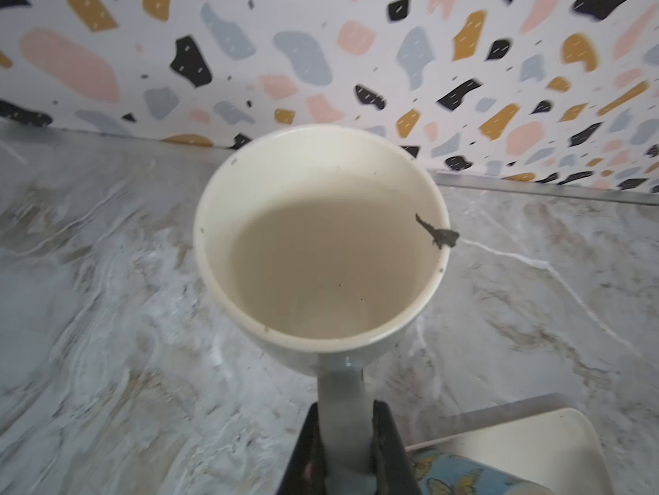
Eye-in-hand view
Q: Along the viewing direction, how far away is the spot at (270, 473)? A rough figure will do. Tell me briefly.
A: About 23 centimetres from the camera.
Q: How far does the spot at (303, 86) lie from the point of view of this shot? A rough figure will do. Tell me briefly.
A: Approximately 29 centimetres.
Q: Please identify which of the spot at (214, 20) and the spot at (315, 478) is nearest the camera. Answer in a sentence.
A: I'd say the spot at (315, 478).
Q: How far off is the spot at (71, 232) from whoever took this picture? A rough figure will do. Answer in a sentence.
A: The camera is 27 centimetres from the spot at (71, 232).
Q: Estimate the camera's range to the spot at (41, 448). A rough figure will do. Answer in a sentence.
A: I'd estimate 21 centimetres.
Q: Estimate the distance from the camera to the spot at (527, 102). A rough figure will do. Tell me briefly.
A: 33 centimetres, roughly.
Q: Give the 3D distance separating the spot at (71, 232) and the spot at (41, 448). A rough figure will do. Tell me briefly.
A: Roughly 15 centimetres.
Q: The spot at (214, 20) and the spot at (270, 473): distance? A rough figure will do. Tell me briefly.
A: approx 34 centimetres
